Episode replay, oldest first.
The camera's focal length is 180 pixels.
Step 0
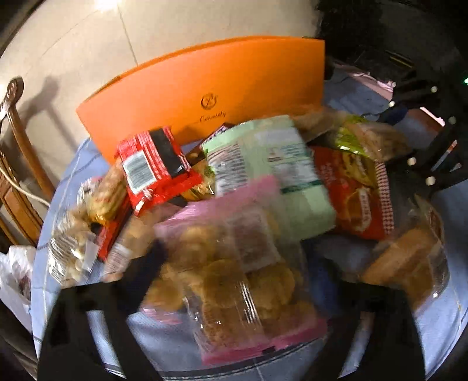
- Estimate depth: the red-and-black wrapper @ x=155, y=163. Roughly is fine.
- Around 0.13 m.
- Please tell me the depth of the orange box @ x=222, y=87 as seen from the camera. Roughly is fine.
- Around 0.18 m.
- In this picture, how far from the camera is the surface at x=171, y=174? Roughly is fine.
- Around 0.13 m.
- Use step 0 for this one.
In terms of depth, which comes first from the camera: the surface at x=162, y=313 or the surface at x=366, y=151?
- The surface at x=162, y=313.
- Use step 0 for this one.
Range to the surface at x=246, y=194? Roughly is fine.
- Around 0.10 m.
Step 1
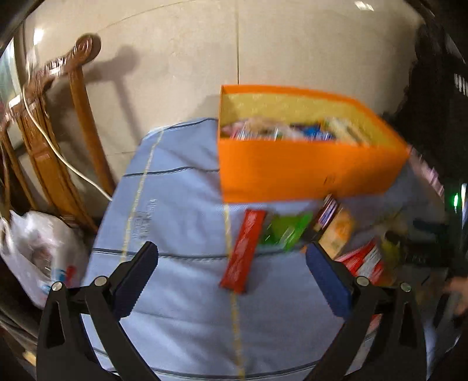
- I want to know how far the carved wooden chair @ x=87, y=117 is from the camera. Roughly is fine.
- Around 0.25 m.
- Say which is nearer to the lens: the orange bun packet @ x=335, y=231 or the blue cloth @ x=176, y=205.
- The orange bun packet.
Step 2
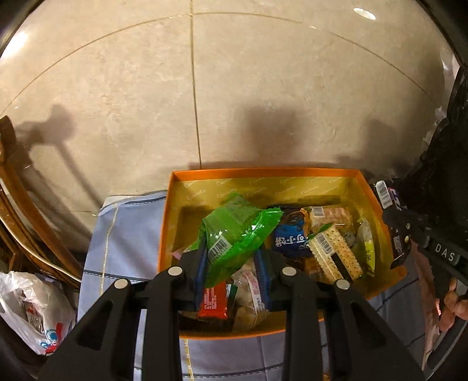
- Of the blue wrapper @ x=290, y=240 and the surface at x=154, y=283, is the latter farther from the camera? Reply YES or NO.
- NO.
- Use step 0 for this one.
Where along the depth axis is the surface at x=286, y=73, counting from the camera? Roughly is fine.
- Around 0.18 m.
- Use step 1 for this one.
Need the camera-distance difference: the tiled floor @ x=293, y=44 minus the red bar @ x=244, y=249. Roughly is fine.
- Around 0.06 m.
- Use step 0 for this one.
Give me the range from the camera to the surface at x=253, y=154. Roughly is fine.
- Around 0.11 m.
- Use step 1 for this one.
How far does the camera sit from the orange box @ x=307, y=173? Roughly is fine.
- Around 0.22 m.
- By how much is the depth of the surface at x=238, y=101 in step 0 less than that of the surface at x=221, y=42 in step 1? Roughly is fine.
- 0.09 m.
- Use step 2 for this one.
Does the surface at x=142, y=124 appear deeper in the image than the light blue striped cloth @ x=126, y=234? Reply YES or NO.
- NO.
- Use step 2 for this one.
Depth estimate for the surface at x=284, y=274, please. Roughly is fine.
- Around 0.07 m.
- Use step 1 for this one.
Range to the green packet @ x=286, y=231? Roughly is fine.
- Around 0.21 m.
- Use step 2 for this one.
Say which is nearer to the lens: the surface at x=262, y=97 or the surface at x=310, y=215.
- The surface at x=262, y=97.
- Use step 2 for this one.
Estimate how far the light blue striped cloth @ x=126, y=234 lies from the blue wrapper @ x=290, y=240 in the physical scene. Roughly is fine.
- Around 0.30 m.
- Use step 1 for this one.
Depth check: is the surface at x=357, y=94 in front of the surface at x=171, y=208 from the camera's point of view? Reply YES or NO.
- NO.
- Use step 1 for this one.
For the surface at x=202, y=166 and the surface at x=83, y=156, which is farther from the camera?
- The surface at x=83, y=156.
